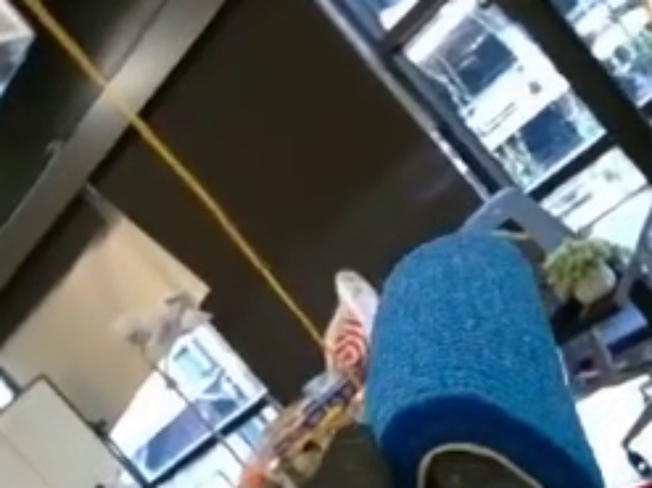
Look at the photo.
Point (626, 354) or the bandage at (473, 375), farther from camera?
point (626, 354)
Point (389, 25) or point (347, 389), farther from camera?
point (389, 25)
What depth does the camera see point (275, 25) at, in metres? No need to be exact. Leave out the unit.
3.5
